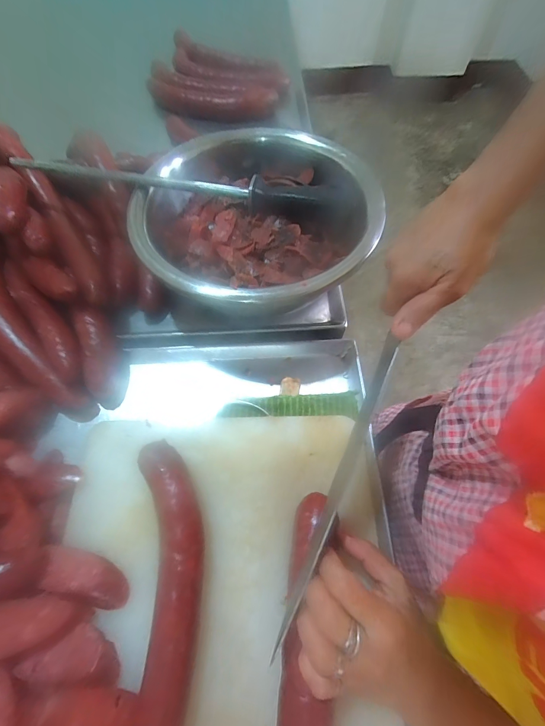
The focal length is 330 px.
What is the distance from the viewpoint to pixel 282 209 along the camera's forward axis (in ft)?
1.27

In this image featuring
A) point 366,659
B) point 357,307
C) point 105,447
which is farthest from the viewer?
point 357,307

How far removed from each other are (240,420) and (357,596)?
0.19 metres

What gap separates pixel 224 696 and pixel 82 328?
36.8 centimetres

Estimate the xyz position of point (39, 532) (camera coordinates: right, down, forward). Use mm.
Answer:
(-211, 153, 302)

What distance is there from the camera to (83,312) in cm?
38.5

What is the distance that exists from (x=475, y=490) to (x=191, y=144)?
1.744ft

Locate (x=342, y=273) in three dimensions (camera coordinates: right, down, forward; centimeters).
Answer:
(7.1, -9.1, 33.7)

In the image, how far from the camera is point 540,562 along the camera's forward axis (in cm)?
15.4

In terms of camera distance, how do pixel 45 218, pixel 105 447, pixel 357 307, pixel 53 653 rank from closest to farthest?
pixel 53 653 → pixel 105 447 → pixel 45 218 → pixel 357 307

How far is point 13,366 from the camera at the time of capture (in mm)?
376

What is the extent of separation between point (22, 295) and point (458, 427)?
49.1 centimetres

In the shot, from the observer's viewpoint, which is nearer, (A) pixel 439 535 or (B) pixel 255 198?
(A) pixel 439 535

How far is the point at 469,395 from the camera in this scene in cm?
20.9

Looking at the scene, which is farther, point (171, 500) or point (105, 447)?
point (105, 447)

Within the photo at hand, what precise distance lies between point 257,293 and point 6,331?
0.29m

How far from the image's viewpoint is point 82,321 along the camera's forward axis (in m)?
0.38

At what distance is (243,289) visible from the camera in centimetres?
32.6

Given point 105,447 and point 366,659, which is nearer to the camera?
point 366,659

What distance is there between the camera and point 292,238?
376mm

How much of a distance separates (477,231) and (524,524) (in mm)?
201

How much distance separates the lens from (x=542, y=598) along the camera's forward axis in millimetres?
147

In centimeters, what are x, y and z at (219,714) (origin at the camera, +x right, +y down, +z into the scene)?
(-4.1, 27.1, 25.7)
